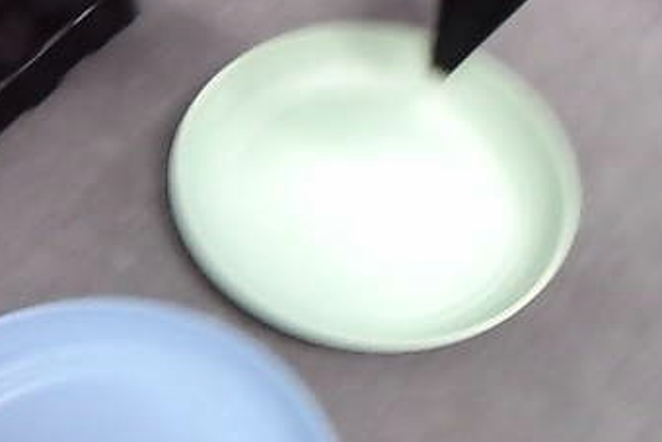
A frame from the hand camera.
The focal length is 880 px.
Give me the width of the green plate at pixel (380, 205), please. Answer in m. about 0.211 m
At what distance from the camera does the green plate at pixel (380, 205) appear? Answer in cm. about 45.9 cm
